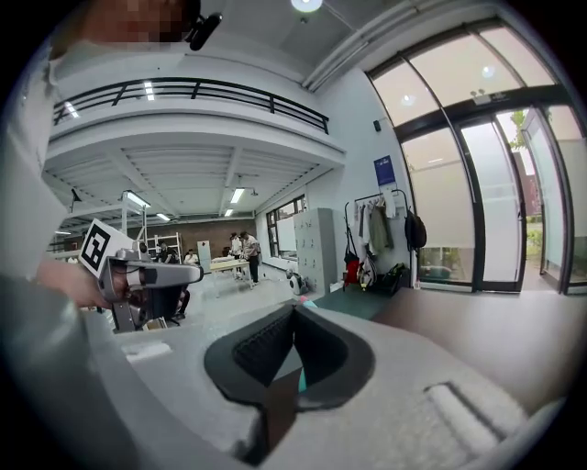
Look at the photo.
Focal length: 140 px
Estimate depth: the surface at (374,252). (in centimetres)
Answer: Approximately 173.2 cm.
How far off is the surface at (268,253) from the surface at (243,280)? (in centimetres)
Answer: Somewhere around 167.6 cm.
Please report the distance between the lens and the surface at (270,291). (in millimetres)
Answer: The depth is 3218 mm.
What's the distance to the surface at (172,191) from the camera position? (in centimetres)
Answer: 275.9 cm from the camera.
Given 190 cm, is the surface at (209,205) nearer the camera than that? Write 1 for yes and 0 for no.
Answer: 0
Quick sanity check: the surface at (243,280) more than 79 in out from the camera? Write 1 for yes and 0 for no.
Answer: 1
